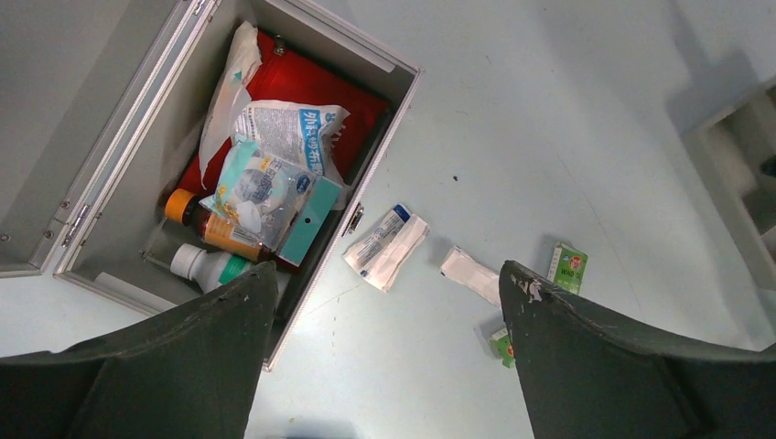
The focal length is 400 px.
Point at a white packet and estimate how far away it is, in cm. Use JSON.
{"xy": [295, 130], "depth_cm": 33.0}
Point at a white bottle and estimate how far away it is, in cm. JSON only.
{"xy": [211, 269], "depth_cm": 34.5}
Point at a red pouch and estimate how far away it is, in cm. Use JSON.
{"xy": [292, 80], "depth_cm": 34.9}
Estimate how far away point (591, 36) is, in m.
0.451
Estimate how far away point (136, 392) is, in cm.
6.7
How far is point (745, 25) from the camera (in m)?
0.483
